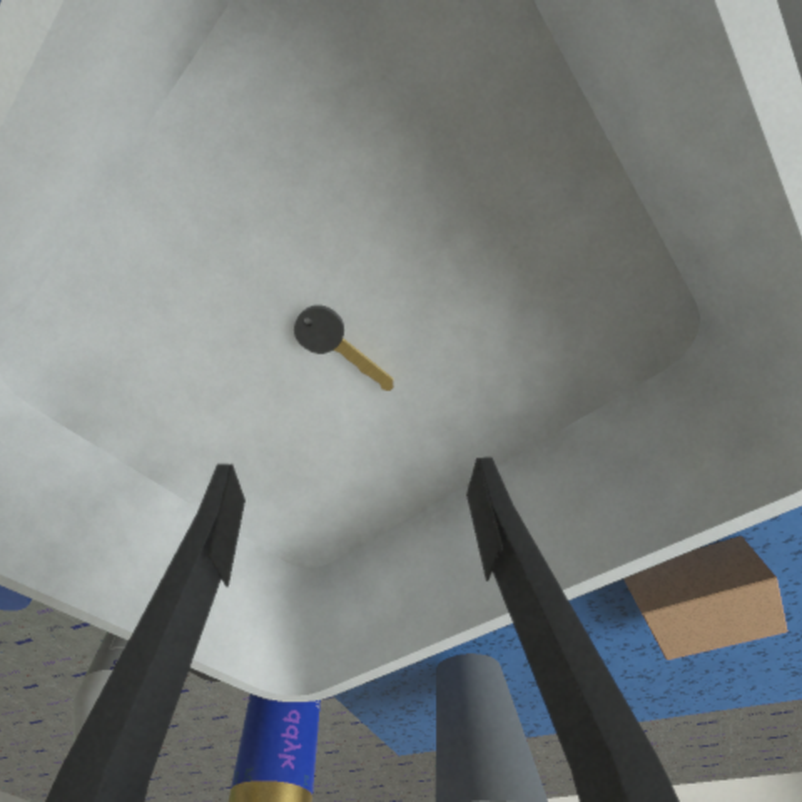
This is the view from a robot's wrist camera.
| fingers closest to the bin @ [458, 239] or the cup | the bin |
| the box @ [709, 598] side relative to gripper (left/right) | right |
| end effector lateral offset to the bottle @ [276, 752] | left by 5 centimetres |
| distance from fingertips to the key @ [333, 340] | 7 centimetres |
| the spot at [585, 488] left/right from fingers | right by 10 centimetres |
